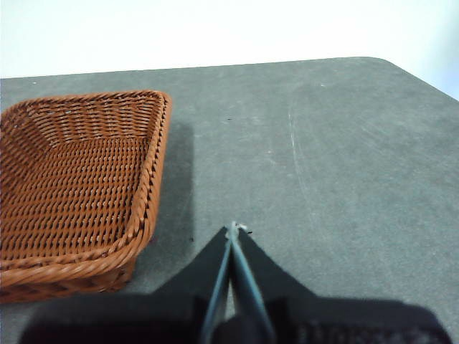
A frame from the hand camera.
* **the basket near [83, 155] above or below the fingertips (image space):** above
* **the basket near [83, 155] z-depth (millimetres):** 386
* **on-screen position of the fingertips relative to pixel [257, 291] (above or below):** above
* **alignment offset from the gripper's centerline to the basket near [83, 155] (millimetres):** left: 181, down: 51
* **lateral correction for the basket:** left
